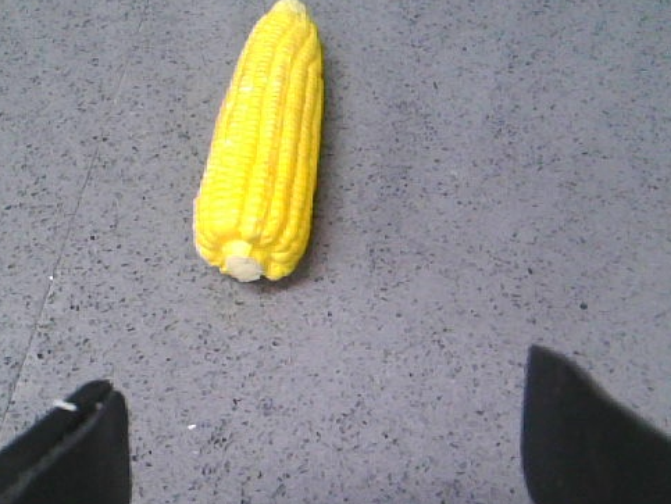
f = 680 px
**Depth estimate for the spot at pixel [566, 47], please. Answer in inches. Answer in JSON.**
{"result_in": 16.2}

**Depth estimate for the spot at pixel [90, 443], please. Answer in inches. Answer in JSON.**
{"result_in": 3.9}

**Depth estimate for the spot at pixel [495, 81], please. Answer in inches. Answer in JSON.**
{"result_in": 15.4}

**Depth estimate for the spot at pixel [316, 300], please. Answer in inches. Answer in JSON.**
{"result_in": 11.9}

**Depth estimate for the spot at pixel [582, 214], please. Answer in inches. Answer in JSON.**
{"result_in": 13.4}

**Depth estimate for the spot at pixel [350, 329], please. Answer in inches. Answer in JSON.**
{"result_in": 11.7}

